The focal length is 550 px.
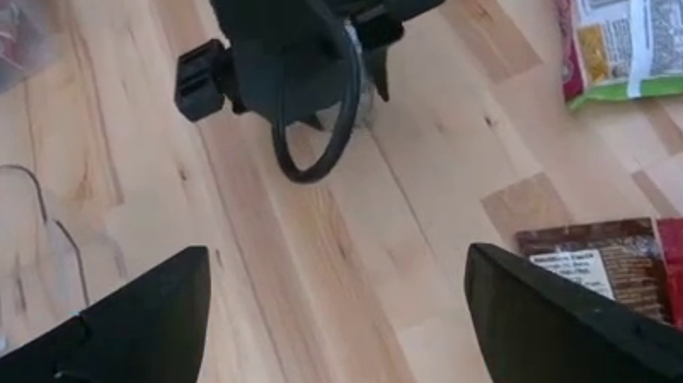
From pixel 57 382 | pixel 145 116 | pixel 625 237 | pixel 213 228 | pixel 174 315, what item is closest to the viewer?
pixel 57 382

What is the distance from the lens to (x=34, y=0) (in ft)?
1.658

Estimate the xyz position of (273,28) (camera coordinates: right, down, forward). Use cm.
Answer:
(-2.9, -6.9, 23.0)

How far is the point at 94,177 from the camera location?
44.5 cm

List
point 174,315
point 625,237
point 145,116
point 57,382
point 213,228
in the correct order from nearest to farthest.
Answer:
point 57,382 < point 174,315 < point 625,237 < point 213,228 < point 145,116

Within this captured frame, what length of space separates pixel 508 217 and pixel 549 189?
0.032 m

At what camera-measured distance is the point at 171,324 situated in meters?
0.078

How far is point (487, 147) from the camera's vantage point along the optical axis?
39.0 cm

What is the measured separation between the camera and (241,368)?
364 millimetres

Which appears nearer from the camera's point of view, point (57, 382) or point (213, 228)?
point (57, 382)

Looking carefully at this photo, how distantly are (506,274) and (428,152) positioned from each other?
12.12 inches

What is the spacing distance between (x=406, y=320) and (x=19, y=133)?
0.381 metres

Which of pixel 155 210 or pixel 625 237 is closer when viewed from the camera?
pixel 625 237

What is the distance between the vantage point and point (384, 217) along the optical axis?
38.5 centimetres

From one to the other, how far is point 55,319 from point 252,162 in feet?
0.626

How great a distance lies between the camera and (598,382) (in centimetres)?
7.2

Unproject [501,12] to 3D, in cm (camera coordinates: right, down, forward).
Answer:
(12.1, -13.7, 42.7)

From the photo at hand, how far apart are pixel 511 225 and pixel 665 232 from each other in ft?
0.274

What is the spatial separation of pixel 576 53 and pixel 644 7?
0.047 metres

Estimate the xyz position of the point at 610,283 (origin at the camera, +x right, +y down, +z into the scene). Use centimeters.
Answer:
(15.7, 5.4, 33.8)

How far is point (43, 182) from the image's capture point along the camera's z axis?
453mm

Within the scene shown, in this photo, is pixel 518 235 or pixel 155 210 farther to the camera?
pixel 155 210

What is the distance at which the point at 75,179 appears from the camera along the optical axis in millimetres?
447
